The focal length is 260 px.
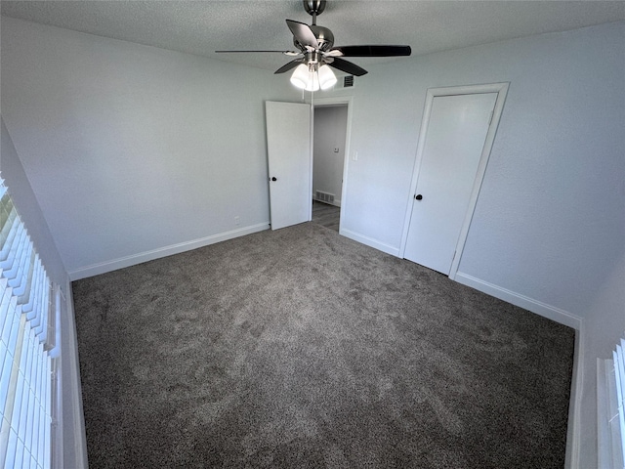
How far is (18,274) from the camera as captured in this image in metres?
1.15

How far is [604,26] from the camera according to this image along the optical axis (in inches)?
67.9

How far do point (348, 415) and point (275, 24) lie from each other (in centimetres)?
275

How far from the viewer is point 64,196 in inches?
96.5

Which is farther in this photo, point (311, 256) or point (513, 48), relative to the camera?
point (311, 256)

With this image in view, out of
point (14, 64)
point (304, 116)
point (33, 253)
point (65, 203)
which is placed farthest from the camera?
point (304, 116)

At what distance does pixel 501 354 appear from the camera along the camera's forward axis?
6.36 ft

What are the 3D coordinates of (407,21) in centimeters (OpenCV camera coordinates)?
(68, -152, 181)

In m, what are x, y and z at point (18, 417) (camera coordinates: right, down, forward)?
(-0.87, 0.54, 0.76)

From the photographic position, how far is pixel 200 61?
2.85 metres

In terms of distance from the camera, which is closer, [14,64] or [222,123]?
[14,64]

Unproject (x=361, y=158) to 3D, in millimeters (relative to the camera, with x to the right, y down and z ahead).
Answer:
(657, -1008, 3396)

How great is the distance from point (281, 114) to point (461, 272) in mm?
3068

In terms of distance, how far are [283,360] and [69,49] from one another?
10.2 feet

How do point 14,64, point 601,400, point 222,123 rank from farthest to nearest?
1. point 222,123
2. point 14,64
3. point 601,400

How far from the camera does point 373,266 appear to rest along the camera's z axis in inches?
123

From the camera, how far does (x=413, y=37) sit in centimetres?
211

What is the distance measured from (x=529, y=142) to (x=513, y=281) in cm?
129

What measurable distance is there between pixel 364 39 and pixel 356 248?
2336 millimetres

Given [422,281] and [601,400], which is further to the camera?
[422,281]

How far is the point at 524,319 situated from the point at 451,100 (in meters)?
2.17

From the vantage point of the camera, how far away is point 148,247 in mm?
3109

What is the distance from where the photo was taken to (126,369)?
1.75m
